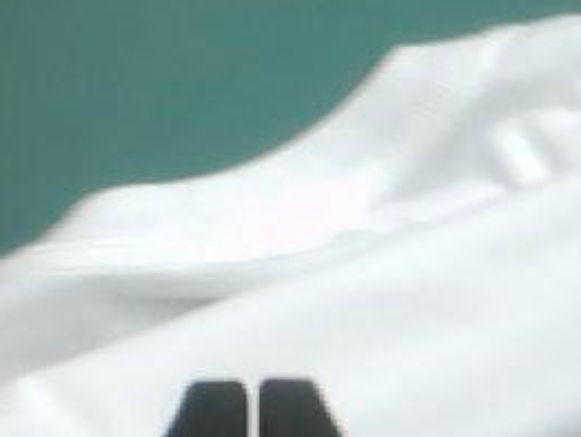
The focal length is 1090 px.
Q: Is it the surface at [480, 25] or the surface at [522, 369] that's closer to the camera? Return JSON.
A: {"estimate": "surface at [522, 369]"}
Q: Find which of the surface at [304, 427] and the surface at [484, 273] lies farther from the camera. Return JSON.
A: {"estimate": "surface at [484, 273]"}
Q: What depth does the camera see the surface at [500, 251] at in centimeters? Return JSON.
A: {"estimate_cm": 28.8}
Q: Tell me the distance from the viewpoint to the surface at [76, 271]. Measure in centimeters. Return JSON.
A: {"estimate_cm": 27.7}
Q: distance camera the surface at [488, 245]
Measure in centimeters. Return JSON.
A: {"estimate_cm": 28.9}
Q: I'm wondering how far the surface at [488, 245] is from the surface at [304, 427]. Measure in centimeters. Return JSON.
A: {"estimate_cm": 19.2}
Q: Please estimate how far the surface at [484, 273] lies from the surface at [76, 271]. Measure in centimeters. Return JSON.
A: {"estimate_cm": 10.4}
